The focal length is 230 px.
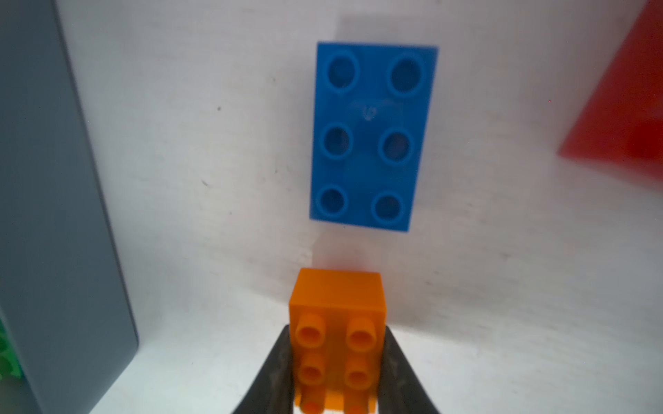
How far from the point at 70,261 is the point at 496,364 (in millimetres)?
184

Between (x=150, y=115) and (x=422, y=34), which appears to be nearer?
(x=422, y=34)

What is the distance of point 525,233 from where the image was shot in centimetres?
8.4

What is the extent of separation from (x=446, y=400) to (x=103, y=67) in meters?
0.20

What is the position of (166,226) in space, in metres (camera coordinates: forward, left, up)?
(0.107, 0.077, -0.009)

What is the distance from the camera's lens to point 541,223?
0.270 feet

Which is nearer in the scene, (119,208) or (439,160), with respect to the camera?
(439,160)

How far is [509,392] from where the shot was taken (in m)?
0.10

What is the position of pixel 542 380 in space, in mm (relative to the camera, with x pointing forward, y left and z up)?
(99, -89, -70)

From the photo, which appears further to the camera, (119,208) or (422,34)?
(119,208)

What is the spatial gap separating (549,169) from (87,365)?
0.659 ft

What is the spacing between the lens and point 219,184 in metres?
0.10

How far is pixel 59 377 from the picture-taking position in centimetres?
9.4

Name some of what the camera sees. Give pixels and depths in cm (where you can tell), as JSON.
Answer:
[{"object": "tray", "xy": [53, 215]}, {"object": "blue brick", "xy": [369, 136], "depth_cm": 6.4}]

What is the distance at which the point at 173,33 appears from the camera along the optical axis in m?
0.08

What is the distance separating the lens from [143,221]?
0.11 metres

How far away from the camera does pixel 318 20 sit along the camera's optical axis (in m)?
0.07

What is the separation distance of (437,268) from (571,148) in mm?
56
